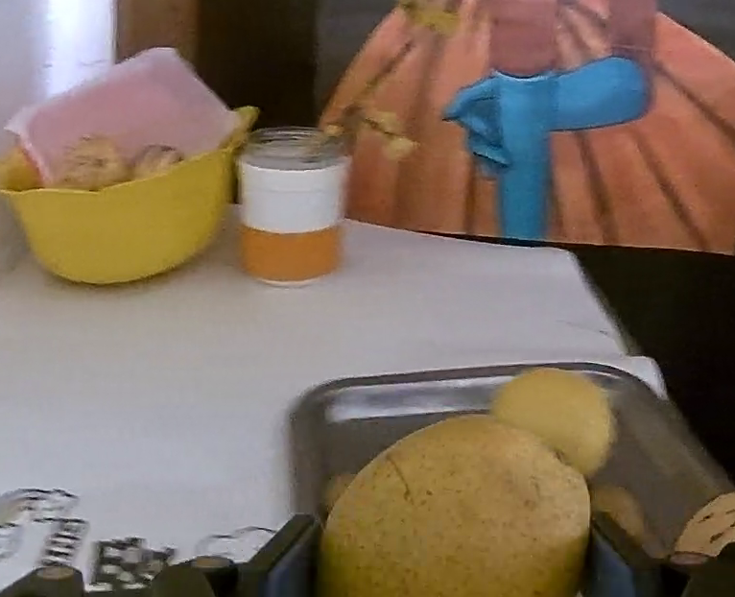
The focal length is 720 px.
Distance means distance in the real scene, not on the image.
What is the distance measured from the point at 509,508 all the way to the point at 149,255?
1.402 feet

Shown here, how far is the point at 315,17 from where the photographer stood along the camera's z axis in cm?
79.2

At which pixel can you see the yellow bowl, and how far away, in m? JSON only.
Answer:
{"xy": [110, 227], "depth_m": 0.468}

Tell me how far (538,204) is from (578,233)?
6.9 centimetres

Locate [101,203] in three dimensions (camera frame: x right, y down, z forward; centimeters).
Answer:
(-17.9, -6.5, 45.1)

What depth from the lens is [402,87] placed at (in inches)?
32.59

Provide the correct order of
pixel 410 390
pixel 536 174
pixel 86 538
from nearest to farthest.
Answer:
pixel 86 538 < pixel 410 390 < pixel 536 174

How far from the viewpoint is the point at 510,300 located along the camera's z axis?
528mm

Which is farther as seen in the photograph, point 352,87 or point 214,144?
point 352,87

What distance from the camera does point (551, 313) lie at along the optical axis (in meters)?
0.51

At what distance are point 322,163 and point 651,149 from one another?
535 mm

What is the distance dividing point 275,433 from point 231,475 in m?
0.04

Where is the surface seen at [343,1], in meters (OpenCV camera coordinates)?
(-0.035, -0.348, 0.783)

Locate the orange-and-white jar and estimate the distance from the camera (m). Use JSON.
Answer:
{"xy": [291, 210], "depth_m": 0.507}

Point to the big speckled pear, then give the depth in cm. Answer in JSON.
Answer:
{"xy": [450, 576], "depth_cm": 11.5}

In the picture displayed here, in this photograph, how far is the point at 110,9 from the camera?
0.58 metres

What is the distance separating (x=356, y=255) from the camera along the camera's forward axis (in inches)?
23.54

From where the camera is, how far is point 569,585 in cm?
12.2

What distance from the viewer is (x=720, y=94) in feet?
2.68

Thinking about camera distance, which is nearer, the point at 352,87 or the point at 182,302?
the point at 182,302
